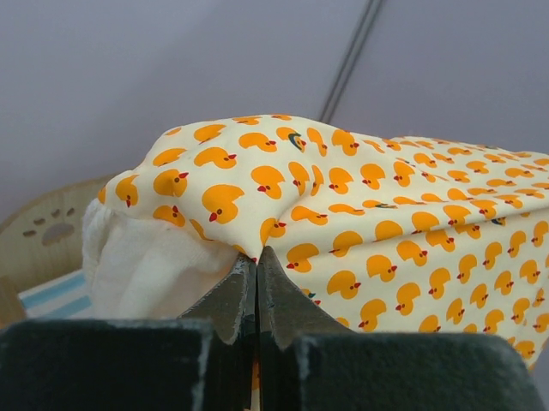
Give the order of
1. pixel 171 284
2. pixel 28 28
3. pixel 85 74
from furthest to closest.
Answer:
1. pixel 85 74
2. pixel 28 28
3. pixel 171 284

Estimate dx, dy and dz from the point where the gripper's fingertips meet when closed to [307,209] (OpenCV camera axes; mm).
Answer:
(21, -17, 6)

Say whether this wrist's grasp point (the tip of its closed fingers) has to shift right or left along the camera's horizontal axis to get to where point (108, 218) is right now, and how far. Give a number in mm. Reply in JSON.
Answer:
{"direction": "left", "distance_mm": 62}

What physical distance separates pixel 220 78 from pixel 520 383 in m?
0.769

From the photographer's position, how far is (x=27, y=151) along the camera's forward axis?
1.920ft

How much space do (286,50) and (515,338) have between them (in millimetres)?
707

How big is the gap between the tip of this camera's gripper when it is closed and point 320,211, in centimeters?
3.1

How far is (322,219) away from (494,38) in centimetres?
76.6

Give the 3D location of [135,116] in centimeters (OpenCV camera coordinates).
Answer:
(-25.5, -16.5, 67.1)

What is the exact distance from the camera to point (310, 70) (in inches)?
35.23

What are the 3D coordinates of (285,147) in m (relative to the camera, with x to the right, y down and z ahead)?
(0.004, -0.024, 0.157)

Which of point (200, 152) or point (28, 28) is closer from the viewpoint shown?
point (200, 152)

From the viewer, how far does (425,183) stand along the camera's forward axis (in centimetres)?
20.5

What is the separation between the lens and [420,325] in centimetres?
19.4

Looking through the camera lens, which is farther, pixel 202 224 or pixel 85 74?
pixel 85 74

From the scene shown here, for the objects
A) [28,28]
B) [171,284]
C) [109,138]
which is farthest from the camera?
[109,138]

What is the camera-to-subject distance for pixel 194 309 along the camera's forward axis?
79 mm

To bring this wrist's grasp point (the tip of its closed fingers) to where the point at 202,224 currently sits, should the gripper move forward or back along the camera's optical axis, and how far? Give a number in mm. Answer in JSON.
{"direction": "back", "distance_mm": 21}

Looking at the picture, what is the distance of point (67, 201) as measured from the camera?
1.748ft

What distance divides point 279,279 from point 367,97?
3.011 ft

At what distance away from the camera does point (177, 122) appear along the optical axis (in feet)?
2.431

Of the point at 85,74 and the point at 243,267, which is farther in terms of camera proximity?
the point at 85,74

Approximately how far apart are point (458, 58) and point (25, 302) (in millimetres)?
909

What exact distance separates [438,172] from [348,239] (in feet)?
0.351

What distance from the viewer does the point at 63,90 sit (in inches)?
21.97

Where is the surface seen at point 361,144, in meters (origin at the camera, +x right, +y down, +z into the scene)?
(0.047, -0.033, 0.202)

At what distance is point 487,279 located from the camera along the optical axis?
0.216m
